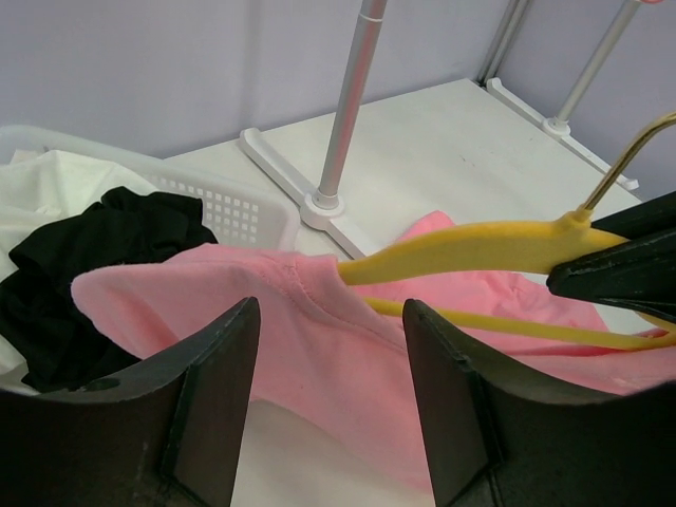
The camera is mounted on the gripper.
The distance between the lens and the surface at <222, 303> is 0.176 m.
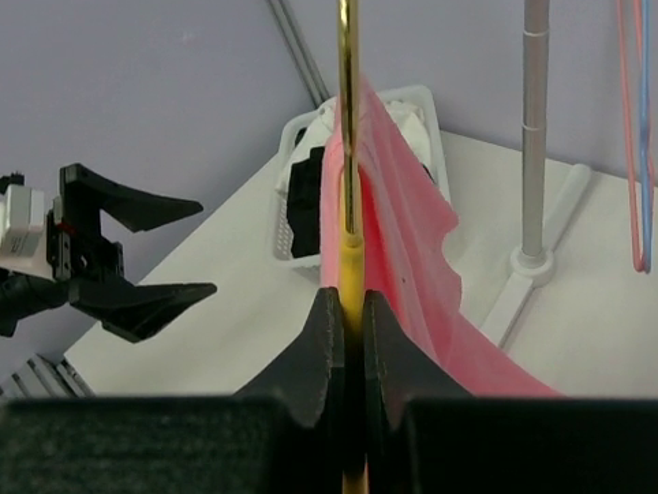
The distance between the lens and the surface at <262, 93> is 1.061 m.
